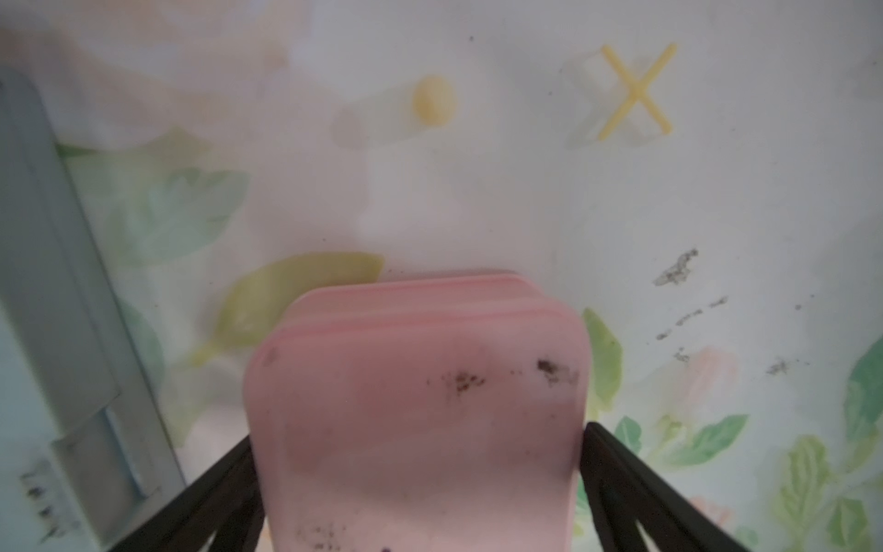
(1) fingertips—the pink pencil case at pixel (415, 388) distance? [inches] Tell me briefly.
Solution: Distance is 1.3 in.
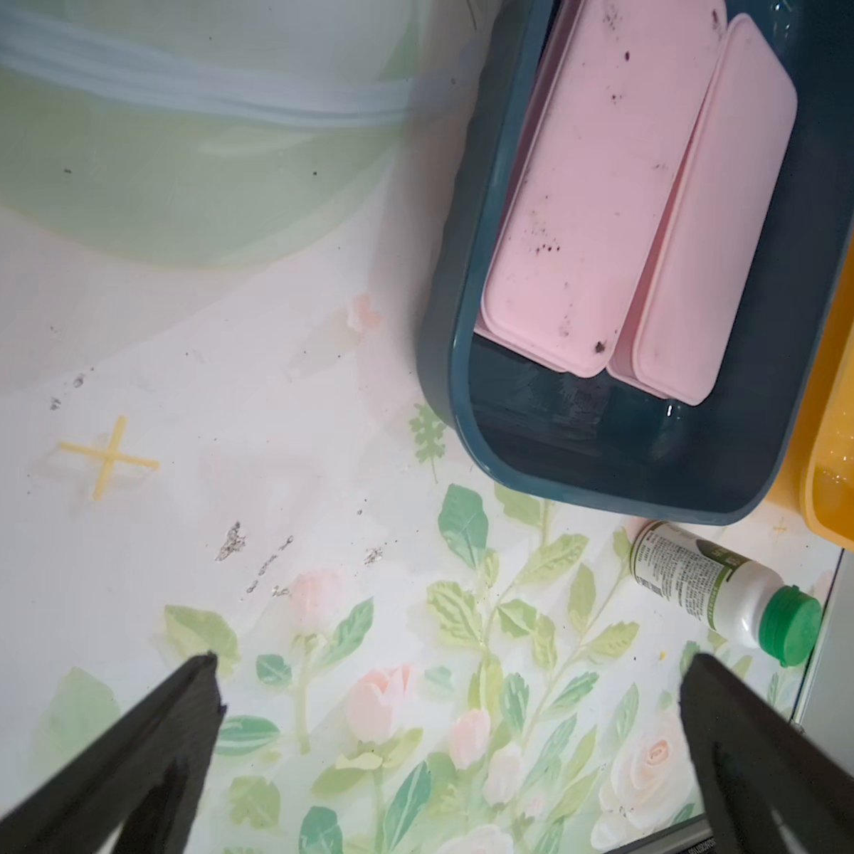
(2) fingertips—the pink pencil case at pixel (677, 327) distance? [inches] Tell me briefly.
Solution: Distance is 9.9 in.
